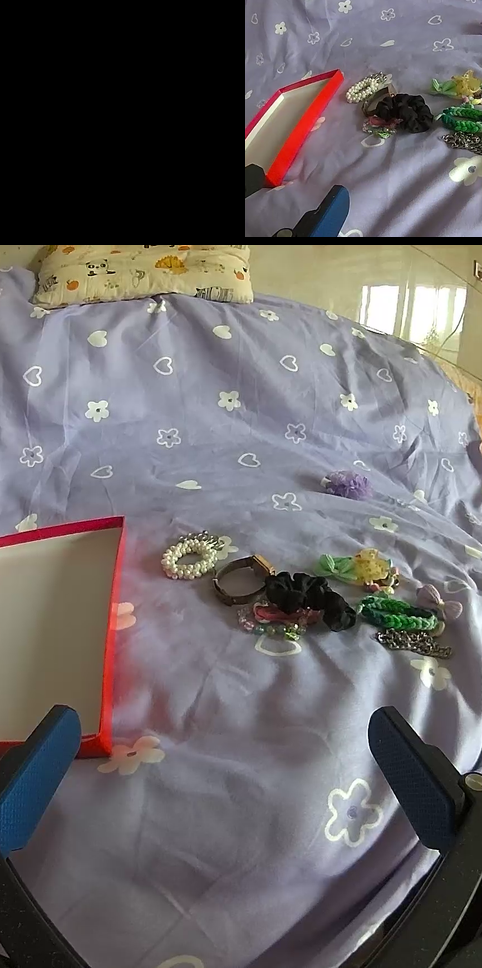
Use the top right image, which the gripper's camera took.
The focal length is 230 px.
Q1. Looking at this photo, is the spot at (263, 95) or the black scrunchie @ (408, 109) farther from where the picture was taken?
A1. The spot at (263, 95)

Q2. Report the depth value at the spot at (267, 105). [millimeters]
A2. Around 546 mm

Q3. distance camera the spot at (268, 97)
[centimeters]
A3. Around 60.9 cm

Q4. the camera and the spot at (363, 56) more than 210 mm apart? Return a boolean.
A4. True

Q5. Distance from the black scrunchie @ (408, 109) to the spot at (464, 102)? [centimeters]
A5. Around 7.5 cm

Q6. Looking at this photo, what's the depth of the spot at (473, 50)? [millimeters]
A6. Around 377 mm

